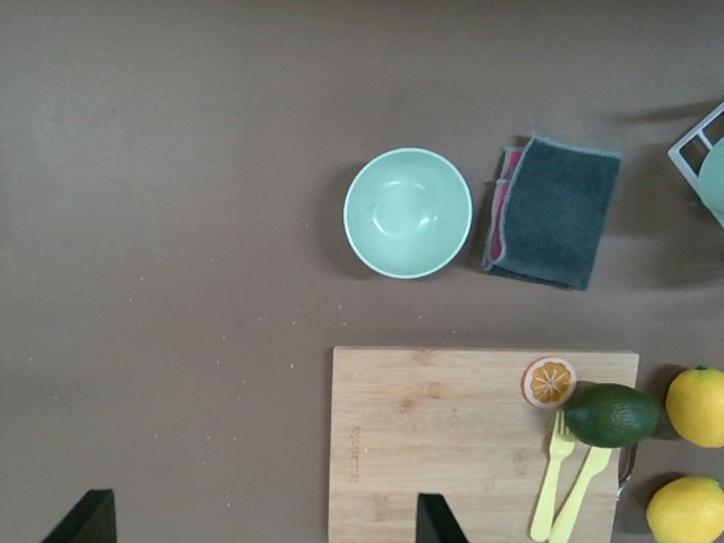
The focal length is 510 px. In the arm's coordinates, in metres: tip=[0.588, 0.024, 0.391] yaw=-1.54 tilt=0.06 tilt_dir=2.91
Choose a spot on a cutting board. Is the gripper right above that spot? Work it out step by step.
Cutting board: pixel (426, 419)
Spot straight below the gripper: (296, 311)
Gap right in the image ≈ 0.140 m
Gap up in the image ≈ -0.119 m
Image right, in the arm's axes = (cos(yaw), sin(yaw)) = (cos(-1.54), sin(-1.54)) = (0.031, -1.000)
Image up, in the arm's axes = (-sin(yaw), cos(yaw)) = (1.000, 0.031)
Move = gap right * image right + gap up * image up = 0.140 * (0.031, -1.000) + (-0.119) * (1.000, 0.031) = (-0.115, -0.144) m
New position = tip + move = (0.588, 0.024) + (-0.115, -0.144) = (0.473, -0.120) m
Distance to move = sqrt((-0.115)^2 + (-0.144)^2) = 0.184 m
Lined up (within 0.02 m)? 0.184 >= 0.02, so no
